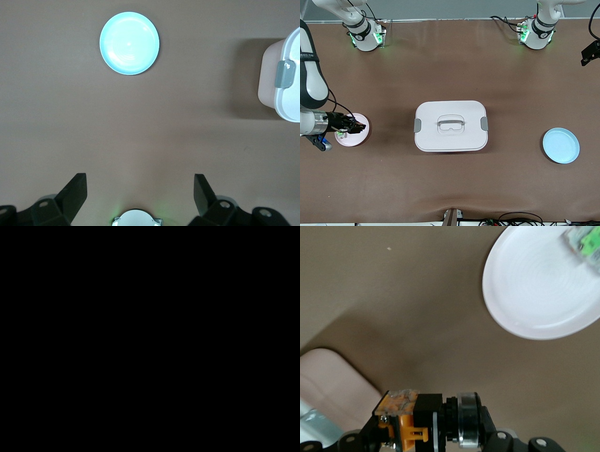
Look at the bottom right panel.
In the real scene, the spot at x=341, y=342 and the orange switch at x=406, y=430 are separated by 14 inches, point to point.
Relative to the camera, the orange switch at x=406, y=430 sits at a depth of 5 inches.
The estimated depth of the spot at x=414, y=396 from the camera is 5 inches.
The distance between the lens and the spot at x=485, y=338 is 14 inches.
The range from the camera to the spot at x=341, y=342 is 16 inches.
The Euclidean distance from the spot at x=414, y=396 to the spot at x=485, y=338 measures 9 inches.
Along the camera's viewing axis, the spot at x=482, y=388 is 16 inches out.
